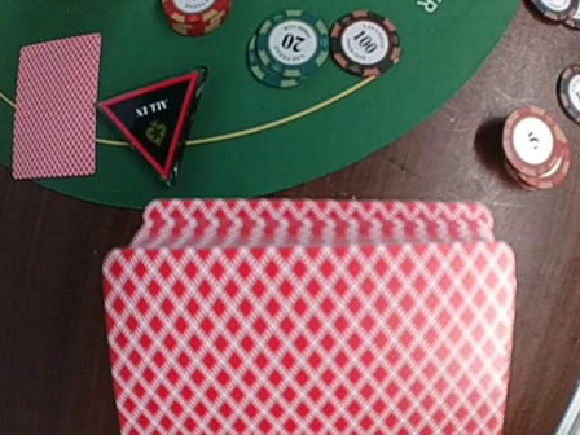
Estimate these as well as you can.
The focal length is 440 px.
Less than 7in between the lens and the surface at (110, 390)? no
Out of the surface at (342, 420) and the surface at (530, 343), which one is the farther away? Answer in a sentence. Looking at the surface at (342, 420) and the surface at (530, 343), the one further back is the surface at (530, 343).
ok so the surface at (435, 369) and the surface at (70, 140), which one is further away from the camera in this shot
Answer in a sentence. Given the surface at (435, 369) and the surface at (70, 140), the farther one from the lens is the surface at (70, 140).
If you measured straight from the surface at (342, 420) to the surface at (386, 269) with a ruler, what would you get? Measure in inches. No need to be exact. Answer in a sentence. A string stretched from the surface at (342, 420) to the surface at (386, 269) would measure 1in.
